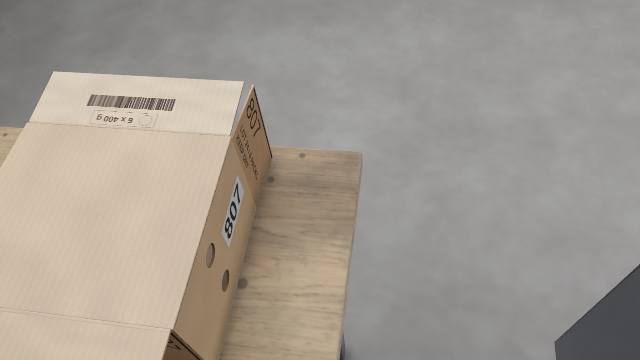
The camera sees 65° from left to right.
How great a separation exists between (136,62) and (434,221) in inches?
57.74

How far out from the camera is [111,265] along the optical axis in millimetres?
502

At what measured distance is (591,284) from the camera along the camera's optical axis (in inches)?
60.41

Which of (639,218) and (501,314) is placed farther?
(639,218)

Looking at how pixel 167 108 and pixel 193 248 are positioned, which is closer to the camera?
pixel 193 248

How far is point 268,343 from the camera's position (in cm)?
61.1

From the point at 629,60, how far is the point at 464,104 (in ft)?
2.31

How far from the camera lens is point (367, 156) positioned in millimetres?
1859

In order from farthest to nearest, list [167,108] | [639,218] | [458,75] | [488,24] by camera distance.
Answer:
[488,24] > [458,75] > [639,218] > [167,108]

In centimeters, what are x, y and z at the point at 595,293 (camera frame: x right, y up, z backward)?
(82.7, -34.1, -151.8)

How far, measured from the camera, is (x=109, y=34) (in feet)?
7.72

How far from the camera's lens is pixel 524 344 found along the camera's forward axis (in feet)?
4.77

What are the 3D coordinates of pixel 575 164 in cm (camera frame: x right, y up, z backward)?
(89.6, 5.4, -177.4)

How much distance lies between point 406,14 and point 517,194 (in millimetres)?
1008

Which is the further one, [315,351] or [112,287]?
[315,351]

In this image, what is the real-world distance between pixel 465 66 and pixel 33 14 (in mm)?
2072

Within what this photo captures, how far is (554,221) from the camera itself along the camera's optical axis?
1659 millimetres

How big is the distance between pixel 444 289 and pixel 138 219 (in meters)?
1.22

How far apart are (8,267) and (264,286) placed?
285 mm

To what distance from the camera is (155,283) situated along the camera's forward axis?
488 millimetres

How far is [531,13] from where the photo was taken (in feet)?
7.28

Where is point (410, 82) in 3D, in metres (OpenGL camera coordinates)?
(0.366, 0.395, -2.046)

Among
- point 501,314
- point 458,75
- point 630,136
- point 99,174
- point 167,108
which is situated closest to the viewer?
point 99,174
